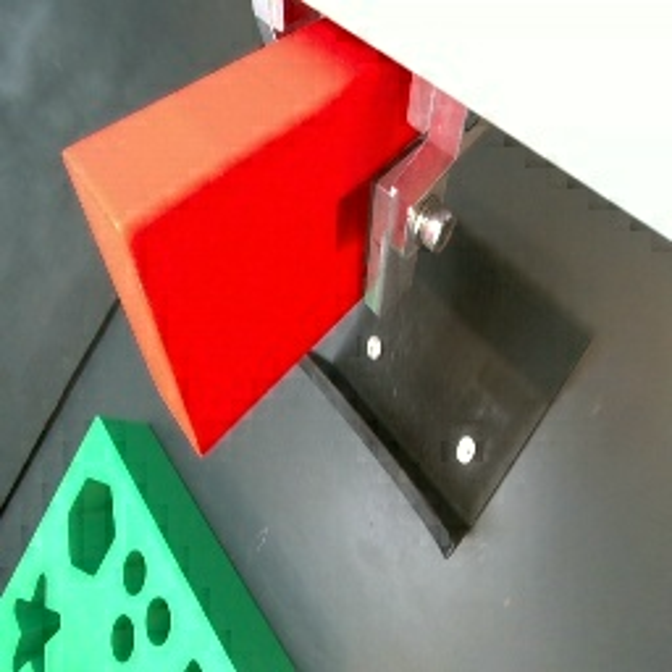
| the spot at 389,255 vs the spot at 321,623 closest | spot at 389,255 |
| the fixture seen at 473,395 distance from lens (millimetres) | 249 |
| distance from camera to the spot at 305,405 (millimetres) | 302 |
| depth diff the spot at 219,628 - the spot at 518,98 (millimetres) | 180 |
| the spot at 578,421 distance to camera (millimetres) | 231 |
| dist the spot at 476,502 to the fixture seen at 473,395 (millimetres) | 47 |
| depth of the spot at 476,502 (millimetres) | 238 |
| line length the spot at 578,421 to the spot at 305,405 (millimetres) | 174 |
